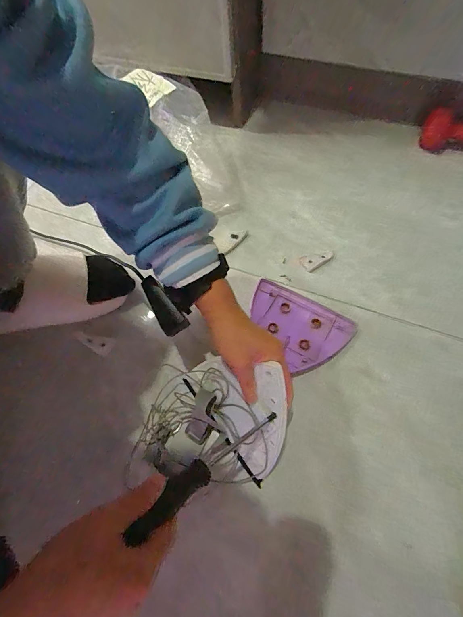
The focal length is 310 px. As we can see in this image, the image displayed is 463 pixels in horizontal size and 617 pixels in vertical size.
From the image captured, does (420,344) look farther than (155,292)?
Yes

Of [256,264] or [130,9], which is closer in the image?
[256,264]

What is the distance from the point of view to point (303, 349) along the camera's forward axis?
444mm

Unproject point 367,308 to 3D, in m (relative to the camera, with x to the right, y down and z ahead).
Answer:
(0.214, 0.000, 0.488)

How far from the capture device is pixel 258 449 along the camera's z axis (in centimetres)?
36.4

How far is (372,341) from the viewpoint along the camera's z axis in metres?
0.460

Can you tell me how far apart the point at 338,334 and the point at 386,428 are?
0.451ft

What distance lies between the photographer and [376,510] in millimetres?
363

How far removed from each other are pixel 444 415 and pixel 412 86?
64.8cm

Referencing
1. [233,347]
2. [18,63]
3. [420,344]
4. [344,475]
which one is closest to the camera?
[18,63]

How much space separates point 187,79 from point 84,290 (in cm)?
50.5

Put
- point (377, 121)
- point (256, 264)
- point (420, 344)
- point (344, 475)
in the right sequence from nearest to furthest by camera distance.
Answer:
point (344, 475), point (420, 344), point (256, 264), point (377, 121)

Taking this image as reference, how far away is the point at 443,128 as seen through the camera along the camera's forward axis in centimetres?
69.1

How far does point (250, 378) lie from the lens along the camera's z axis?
1.136 ft

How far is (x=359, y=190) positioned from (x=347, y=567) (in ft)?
1.967

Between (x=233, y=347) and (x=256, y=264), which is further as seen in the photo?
(x=256, y=264)

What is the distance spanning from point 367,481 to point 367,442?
0.045 m

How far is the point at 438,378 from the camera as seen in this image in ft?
1.430

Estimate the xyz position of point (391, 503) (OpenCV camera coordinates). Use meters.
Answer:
(0.188, 0.229, 0.365)

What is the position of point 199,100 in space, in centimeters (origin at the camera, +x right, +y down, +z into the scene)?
(-6.7, -42.9, 63.8)

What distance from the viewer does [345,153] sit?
0.676 m

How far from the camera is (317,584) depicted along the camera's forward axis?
33.6 cm

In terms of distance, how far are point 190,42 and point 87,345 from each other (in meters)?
0.592
